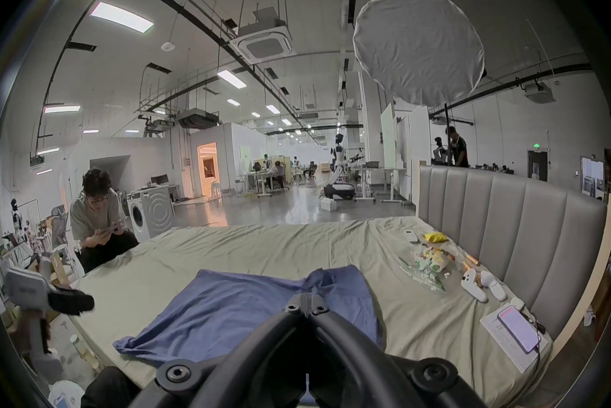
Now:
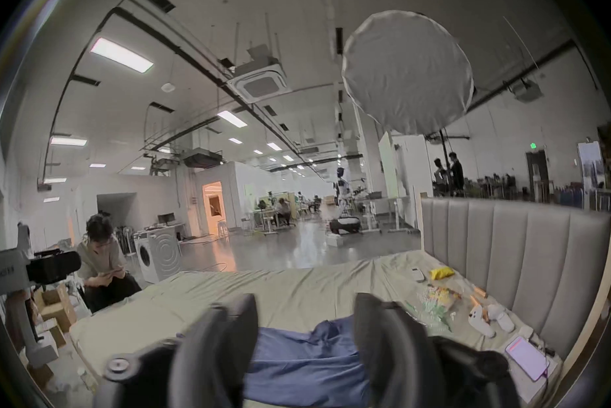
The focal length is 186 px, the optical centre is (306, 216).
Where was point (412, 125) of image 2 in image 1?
[418, 96]
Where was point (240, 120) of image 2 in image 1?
[240, 80]
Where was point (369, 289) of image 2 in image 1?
[363, 245]
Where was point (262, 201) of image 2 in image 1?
[257, 163]
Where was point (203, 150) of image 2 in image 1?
[199, 111]
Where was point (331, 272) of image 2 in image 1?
[325, 229]
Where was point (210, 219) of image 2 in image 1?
[204, 181]
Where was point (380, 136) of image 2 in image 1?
[383, 109]
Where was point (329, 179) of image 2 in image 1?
[327, 146]
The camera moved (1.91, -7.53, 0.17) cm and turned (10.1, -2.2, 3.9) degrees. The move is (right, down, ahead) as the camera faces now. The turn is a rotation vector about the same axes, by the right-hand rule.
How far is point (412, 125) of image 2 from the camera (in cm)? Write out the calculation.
Match in image 1: (418, 96)
Lens distortion: too large to triangulate
Depth ≈ 105.2 cm
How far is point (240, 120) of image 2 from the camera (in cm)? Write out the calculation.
Match in image 1: (240, 80)
Lens distortion: too large to triangulate
Depth ≈ 457.9 cm
